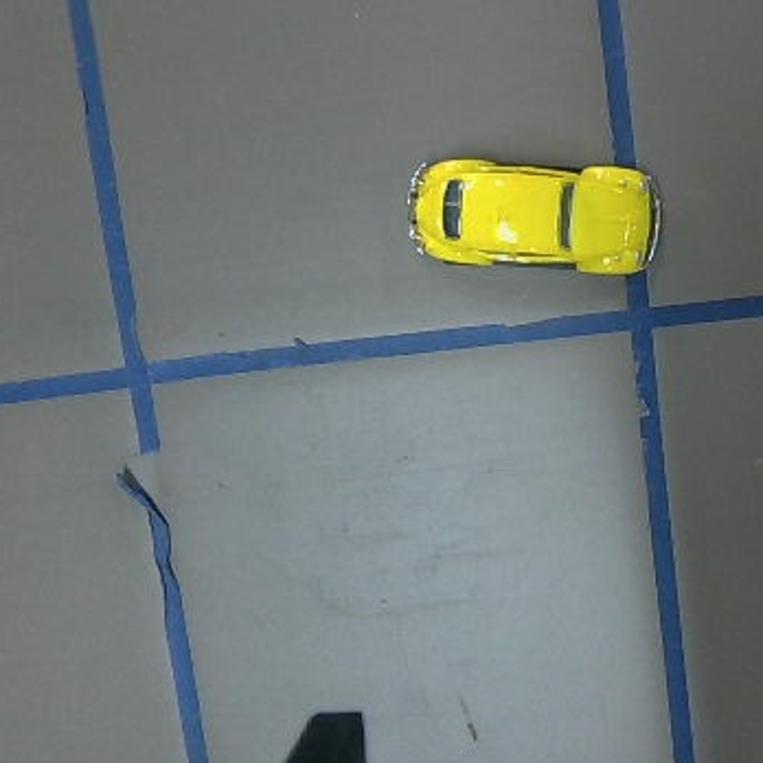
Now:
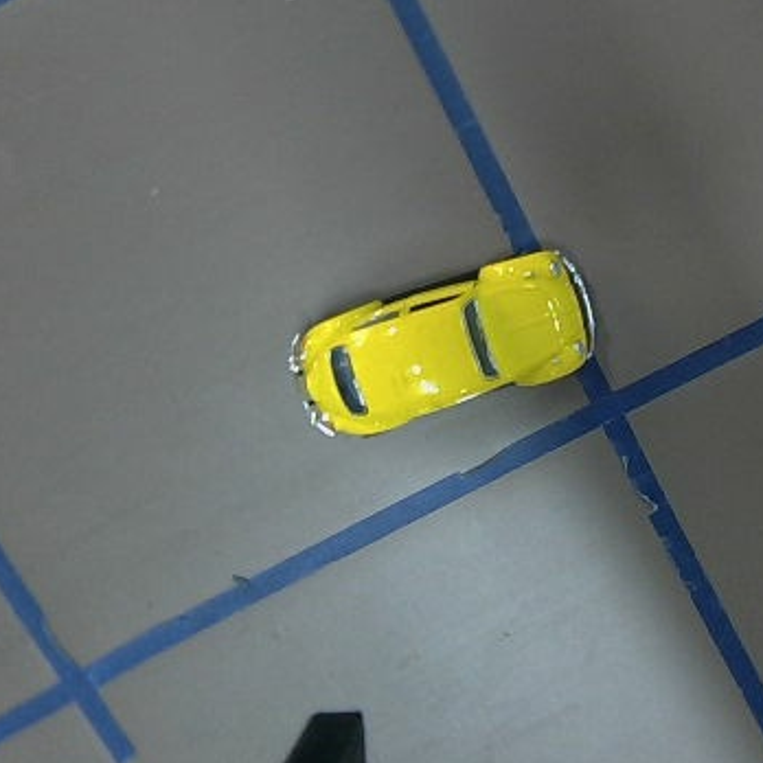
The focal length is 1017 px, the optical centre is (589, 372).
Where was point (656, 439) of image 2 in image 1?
[669, 358]
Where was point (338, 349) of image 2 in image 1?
[455, 182]
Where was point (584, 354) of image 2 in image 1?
[639, 264]
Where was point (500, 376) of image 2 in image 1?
[571, 250]
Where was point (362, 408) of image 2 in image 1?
[456, 235]
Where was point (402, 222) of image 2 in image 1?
[537, 109]
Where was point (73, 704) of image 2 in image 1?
[127, 390]
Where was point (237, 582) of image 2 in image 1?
[297, 343]
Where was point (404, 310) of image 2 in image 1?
[517, 171]
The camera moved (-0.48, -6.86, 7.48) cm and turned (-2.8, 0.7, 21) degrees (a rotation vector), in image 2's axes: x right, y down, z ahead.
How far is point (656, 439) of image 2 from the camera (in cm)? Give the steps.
Same point in image 1: (669, 358)
Lens distortion: small
With the camera's turn undone = (669, 358) rotated by (2.8, -0.7, -21) degrees = (638, 284)
Parallax in y = 284 - 439 = -155 px
Pixels from centre = 284 - 372 = -88 px
Depth = (focal length × move down - pixels from centre × move ahead) / parallax = (1017 × (-6.86) - (-88) × 7.48) / (-155) = (-6976.62 - (-658.24)) / (-155) = -6318.38 / (-155) = 40.8 cm
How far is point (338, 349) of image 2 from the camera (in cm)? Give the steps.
Same point in image 1: (455, 182)
Lens distortion: small
With the camera's turn undone = (455, 182) rotated by (2.8, -0.7, -21) degrees = (372, 195)
Parallax in y = 195 - 349 = -154 px
Pixels from centre = 195 - 372 = -177 px
Depth = (focal length × move down - pixels from centre × move ahead) / parallax = (1017 × (-6.86) - (-177) × 7.48) / (-154) = (-6976.62 - (-1323.96)) / (-154) = -5652.66 / (-154) = 36.7 cm
